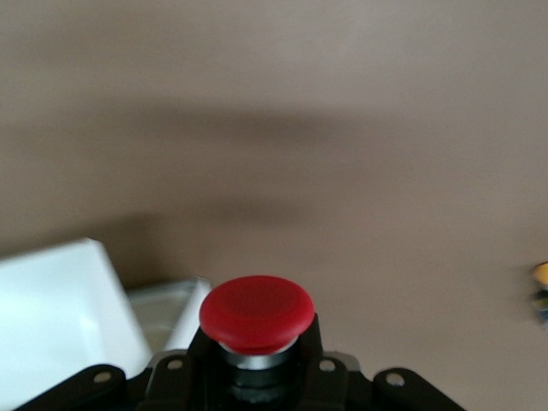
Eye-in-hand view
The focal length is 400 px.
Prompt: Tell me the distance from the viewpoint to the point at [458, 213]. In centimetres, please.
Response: 43.7 centimetres.

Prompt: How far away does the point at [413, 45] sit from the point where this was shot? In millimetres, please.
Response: Close to 381 millimetres.

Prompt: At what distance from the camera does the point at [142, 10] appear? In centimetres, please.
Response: It's about 38.9 centimetres away.

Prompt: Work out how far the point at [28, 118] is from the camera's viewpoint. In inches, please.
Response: Depth: 17.1 inches.

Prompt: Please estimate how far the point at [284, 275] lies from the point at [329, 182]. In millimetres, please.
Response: I get 127 millimetres.

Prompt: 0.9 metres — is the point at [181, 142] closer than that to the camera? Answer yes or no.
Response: Yes.

